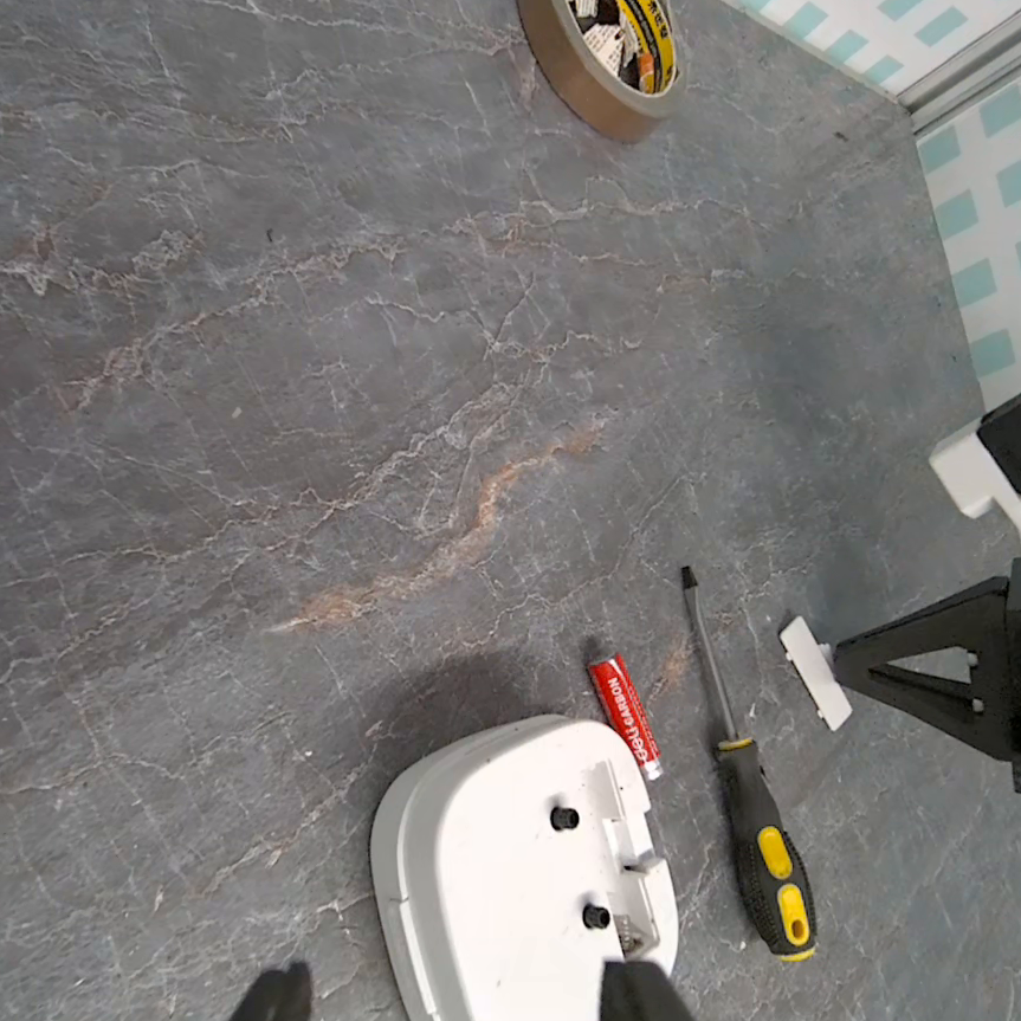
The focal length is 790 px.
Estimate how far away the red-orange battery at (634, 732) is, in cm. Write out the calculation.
Real size ≈ 5.2 cm
Edge pixels: (601, 659), (656, 780)
Apparent size = √((656 − 601)² + (780 − 659)²) = 133 px
Distance = focal length × real size / apparent size = 790 × 5.2 / 133 = 30.9 cm
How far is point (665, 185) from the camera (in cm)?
41.8
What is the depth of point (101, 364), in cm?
23.0
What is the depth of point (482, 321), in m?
0.321
